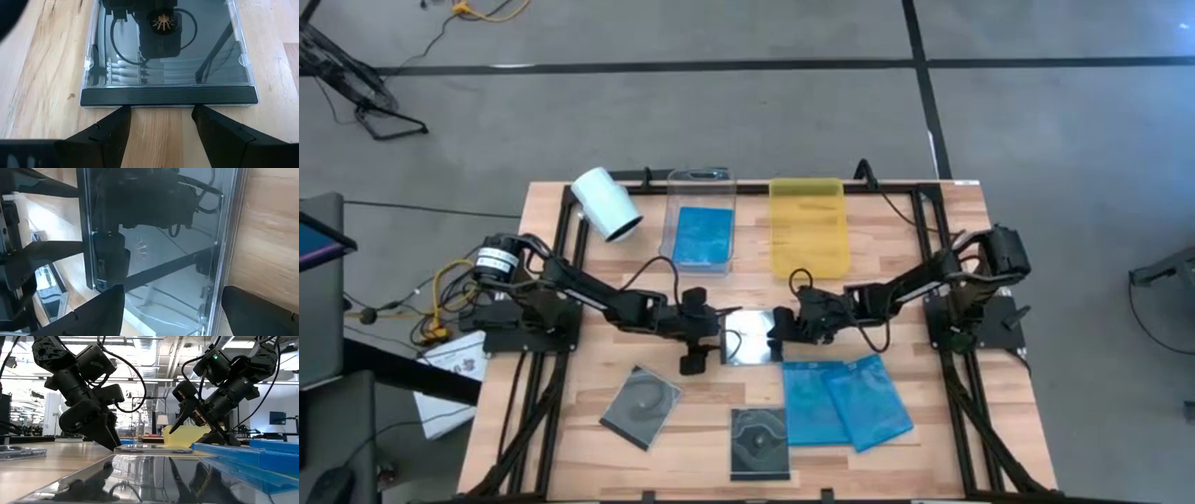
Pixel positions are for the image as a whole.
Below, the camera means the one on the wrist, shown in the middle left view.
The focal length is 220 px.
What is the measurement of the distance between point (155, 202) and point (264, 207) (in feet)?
0.215

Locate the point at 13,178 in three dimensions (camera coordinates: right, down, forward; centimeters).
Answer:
(-11.2, -6.0, 18.3)

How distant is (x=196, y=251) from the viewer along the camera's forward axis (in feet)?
0.395

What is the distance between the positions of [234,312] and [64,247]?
6.75 inches

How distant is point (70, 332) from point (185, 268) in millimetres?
82

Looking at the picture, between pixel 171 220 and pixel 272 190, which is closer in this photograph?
pixel 272 190

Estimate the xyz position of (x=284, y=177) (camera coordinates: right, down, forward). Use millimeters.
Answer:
(50, -27, 79)

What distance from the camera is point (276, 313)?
7.3 centimetres

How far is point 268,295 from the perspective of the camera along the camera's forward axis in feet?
0.305

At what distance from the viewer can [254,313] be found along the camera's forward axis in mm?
79

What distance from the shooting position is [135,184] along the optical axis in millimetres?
144

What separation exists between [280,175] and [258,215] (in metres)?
0.017

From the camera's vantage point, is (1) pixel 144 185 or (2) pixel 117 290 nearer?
(2) pixel 117 290

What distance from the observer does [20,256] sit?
8.18 inches

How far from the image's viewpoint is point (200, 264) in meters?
0.120

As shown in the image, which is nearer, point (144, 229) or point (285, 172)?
point (285, 172)

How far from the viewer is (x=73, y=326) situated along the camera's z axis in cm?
6.4

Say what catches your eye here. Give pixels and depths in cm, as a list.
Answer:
- case (161, 234): 13.7 cm
